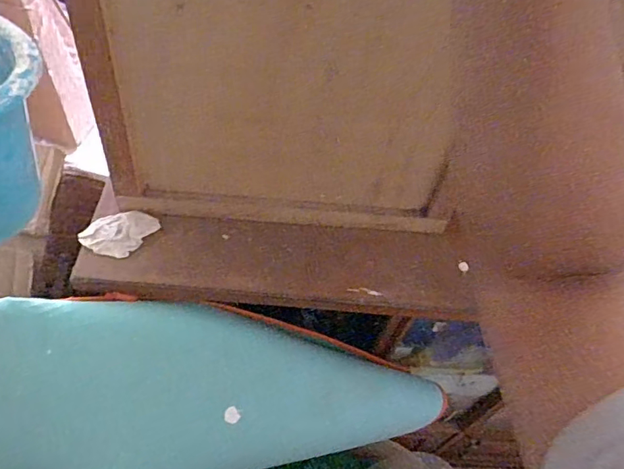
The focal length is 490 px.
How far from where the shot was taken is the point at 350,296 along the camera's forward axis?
642 millimetres

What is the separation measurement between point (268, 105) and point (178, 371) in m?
0.35

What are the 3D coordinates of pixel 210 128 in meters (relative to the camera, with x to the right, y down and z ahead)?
(-0.128, -0.134, 0.620)

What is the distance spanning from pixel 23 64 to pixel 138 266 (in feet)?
1.16

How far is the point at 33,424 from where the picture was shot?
54.2 cm

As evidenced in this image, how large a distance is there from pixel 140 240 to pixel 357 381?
1.363 feet

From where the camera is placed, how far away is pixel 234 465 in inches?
25.32

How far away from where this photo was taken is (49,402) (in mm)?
547

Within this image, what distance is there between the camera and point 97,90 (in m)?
0.50

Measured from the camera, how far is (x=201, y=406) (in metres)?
0.64

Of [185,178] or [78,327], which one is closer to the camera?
[78,327]

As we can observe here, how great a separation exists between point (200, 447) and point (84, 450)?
0.14 m

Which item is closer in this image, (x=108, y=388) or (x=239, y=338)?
(x=108, y=388)

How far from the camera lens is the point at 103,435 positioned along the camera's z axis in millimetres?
555

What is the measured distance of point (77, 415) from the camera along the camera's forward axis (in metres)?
0.55

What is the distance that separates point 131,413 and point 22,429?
115 mm

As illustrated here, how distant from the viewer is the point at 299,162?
64.5 centimetres

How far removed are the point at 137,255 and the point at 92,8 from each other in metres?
0.29

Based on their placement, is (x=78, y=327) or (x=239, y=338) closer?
(x=78, y=327)

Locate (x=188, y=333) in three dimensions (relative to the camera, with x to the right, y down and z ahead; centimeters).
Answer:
(-15.9, 12.8, 62.9)

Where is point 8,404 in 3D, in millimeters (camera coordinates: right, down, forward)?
(-339, 190, 544)
